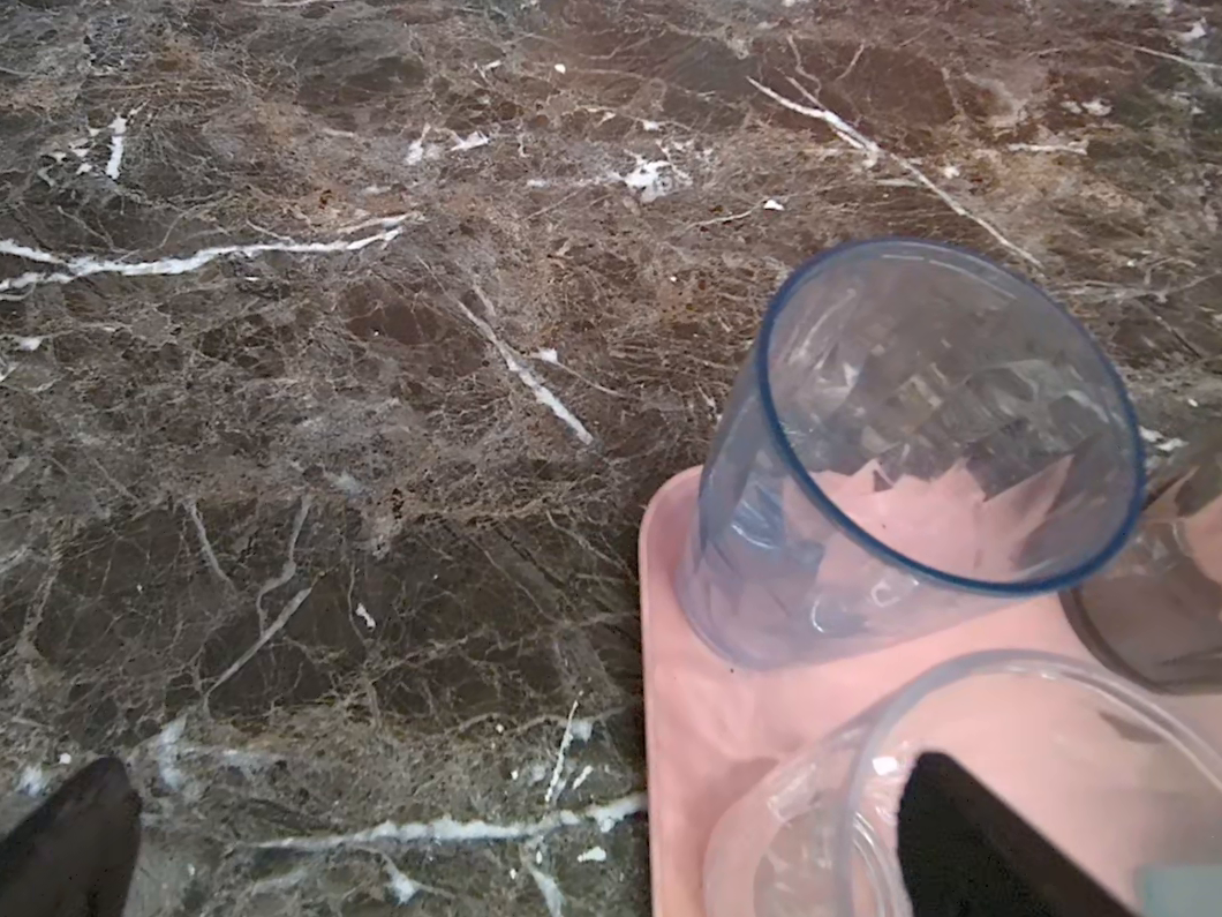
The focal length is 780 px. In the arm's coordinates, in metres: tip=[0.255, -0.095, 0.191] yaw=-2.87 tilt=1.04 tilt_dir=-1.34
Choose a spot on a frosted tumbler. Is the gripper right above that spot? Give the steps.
Frosted tumbler: pixel (959, 445)
Spot straight below the gripper: (466, 856)
Error right in the image ≈ 0.129 m
Error up in the image ≈ 0.083 m
Image right, in the arm's axes = (cos(yaw), sin(yaw)) = (cos(-2.87), sin(-2.87)) = (-0.963, -0.268)
Image up, in the arm's axes = (-sin(yaw), cos(yaw)) = (0.268, -0.963)
Move = error right × image right + error up × image up = 0.129 × (-0.963, -0.268) + 0.083 × (0.268, -0.963) = (-0.102, -0.115) m
Target = tip + move = (0.255, -0.095) + (-0.102, -0.115) = (0.153, -0.210) m
Length of the move = √((-0.102)² + (-0.115)²) = 0.154 m
Lined up (within 0.02 m)? 0.154 ≥ 0.02, so no
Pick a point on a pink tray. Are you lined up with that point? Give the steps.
Pink tray: pixel (729, 719)
Spot straight below the gripper: (466, 856)
Error right in the image ≈ 0.090 m
Error up in the image ≈ 0.036 m
Image right, in the arm's axes = (cos(yaw), sin(yaw)) = (cos(-2.87), sin(-2.87)) = (-0.963, -0.268)
Image up, in the arm's axes = (-sin(yaw), cos(yaw)) = (0.268, -0.963)
Move = error right × image right + error up × image up = 0.090 × (-0.963, -0.268) + 0.036 × (0.268, -0.963) = (-0.077, -0.059) m
Target = tip + move = (0.255, -0.095) + (-0.077, -0.059) = (0.178, -0.154) m
Length of the move = √((-0.077)² + (-0.059)²) = 0.097 m
Lined up (within 0.02 m)? 0.097 ≥ 0.02, so no
